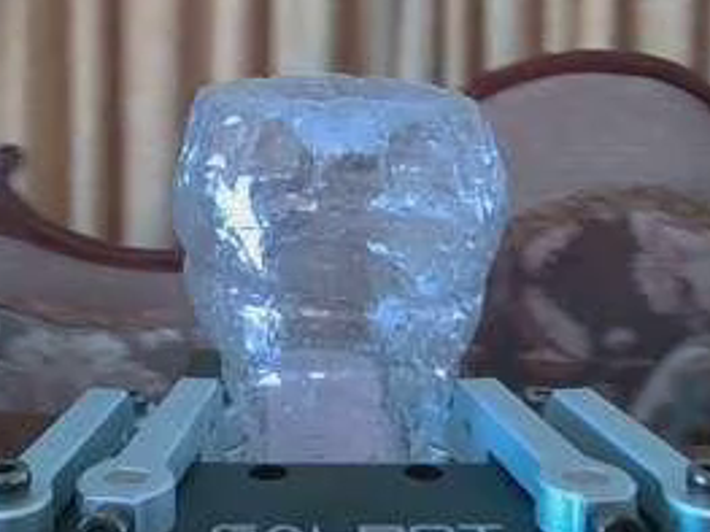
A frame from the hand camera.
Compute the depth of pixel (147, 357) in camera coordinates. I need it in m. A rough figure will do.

1.7m.

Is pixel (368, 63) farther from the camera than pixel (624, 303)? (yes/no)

Yes

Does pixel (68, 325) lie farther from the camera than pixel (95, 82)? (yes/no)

No

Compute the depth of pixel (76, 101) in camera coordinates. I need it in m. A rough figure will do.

Its depth is about 2.4m.

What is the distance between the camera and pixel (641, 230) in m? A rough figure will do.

Pixel (641, 230) sits about 1.6m away.

